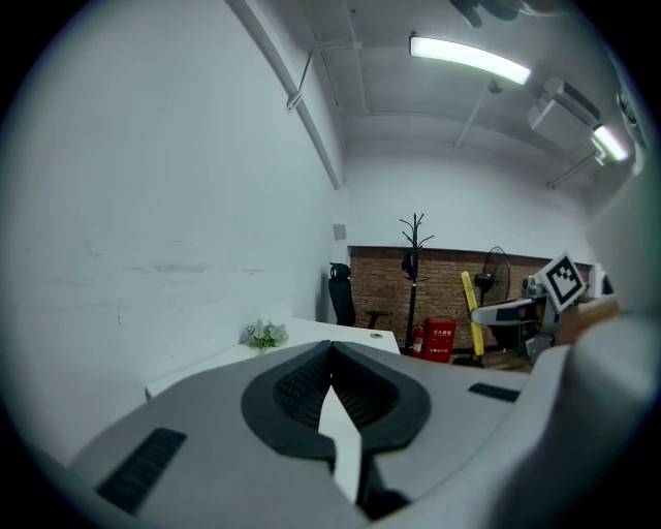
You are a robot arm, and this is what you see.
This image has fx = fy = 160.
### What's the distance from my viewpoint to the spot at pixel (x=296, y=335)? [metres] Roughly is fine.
approximately 0.70 m

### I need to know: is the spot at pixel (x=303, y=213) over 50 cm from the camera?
yes

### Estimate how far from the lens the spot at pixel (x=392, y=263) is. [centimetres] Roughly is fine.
approximately 207 cm

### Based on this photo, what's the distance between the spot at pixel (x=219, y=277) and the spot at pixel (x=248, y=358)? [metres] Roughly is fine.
approximately 0.29 m

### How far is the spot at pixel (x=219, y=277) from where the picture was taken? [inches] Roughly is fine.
approximately 18 in

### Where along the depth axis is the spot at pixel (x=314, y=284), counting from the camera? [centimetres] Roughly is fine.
approximately 137 cm

